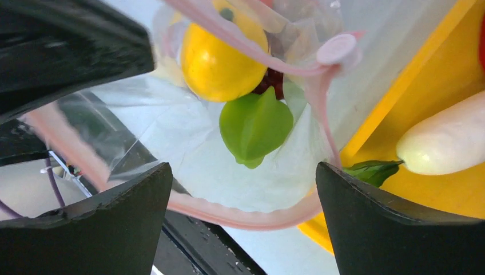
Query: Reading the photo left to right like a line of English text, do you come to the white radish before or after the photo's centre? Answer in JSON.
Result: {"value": "after"}
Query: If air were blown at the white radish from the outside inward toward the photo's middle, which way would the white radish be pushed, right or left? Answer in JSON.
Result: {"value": "left"}
